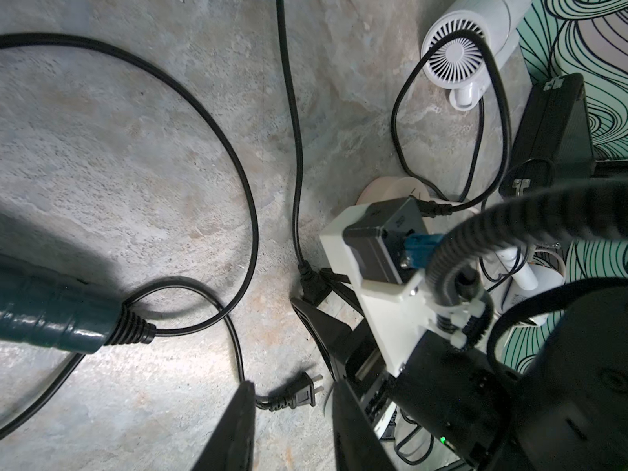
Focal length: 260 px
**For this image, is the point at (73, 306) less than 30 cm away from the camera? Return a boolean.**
True

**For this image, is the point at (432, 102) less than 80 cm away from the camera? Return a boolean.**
True

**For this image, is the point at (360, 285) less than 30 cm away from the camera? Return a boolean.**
True

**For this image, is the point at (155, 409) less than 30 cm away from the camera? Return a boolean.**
True

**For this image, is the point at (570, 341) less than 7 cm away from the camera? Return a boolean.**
False

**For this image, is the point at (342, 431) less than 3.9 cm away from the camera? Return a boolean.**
False

